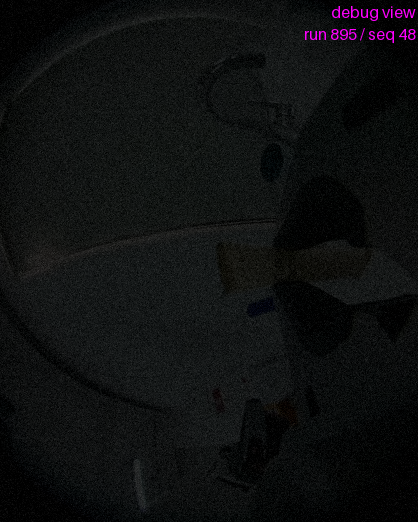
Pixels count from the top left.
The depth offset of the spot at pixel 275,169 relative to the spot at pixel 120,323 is -7.3 inches.
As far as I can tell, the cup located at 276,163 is 7.3 inches from the camera.
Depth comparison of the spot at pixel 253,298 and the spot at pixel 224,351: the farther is the spot at pixel 224,351.
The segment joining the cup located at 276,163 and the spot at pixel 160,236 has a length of 15.8 inches.
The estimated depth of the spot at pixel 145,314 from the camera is 14.8 inches.
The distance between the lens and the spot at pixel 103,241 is 15.0 inches.
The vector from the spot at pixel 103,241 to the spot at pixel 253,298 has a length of 24.0 inches.
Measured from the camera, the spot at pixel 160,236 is 16.5 inches away.
